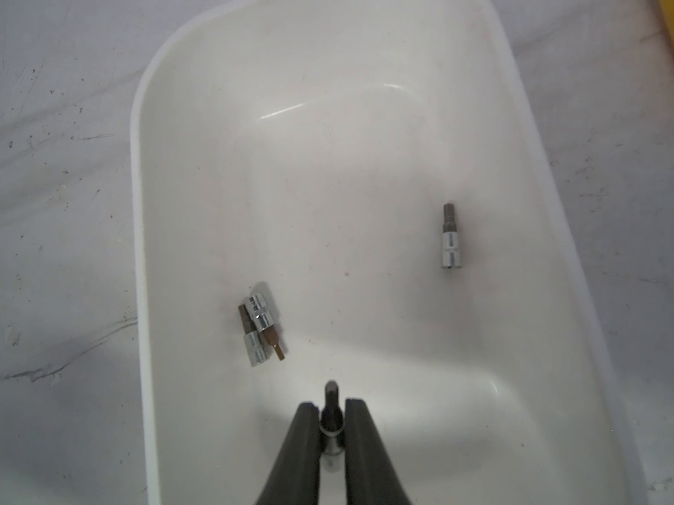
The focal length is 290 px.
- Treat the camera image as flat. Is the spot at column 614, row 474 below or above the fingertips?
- Below
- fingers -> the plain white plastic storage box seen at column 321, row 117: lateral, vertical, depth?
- Left by 0.7 cm / up by 7.7 cm / forward by 14.1 cm
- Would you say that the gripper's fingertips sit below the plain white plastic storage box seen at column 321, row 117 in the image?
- Yes
